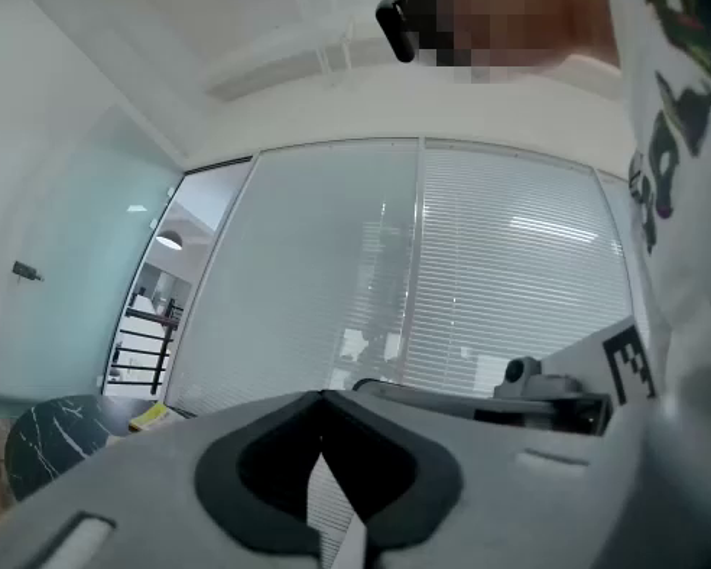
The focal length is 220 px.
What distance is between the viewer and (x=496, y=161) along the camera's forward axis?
3.264 ft

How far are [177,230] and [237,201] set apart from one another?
2.890m

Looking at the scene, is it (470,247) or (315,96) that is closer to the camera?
(470,247)

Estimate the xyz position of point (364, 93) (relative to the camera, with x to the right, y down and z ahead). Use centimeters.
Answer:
(11.7, -144.4, 135.6)

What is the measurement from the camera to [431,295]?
83.6 centimetres

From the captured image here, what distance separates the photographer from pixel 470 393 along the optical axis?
2.248ft

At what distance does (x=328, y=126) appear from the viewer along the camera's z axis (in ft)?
4.170

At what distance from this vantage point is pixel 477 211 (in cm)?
92.0

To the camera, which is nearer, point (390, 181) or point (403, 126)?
point (390, 181)

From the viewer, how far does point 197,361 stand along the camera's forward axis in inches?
35.16

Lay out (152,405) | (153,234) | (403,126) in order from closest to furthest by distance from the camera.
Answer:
1. (152,405)
2. (403,126)
3. (153,234)

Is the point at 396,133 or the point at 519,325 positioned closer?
the point at 519,325

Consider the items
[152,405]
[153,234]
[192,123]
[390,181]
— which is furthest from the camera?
[192,123]

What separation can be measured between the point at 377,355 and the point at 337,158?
42.92 inches

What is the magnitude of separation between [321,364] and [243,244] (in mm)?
765

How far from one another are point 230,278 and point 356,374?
794 millimetres

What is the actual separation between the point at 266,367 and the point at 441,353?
2.296 ft

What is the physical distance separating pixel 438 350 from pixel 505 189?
82.8 centimetres

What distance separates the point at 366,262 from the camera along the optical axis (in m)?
0.931

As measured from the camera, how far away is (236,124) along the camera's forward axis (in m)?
1.563

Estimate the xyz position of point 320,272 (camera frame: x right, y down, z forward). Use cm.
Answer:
(-15.5, -5.5, 95.2)

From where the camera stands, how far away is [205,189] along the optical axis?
5.553 feet

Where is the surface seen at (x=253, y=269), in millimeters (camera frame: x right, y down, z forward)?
(-508, -79, 1015)
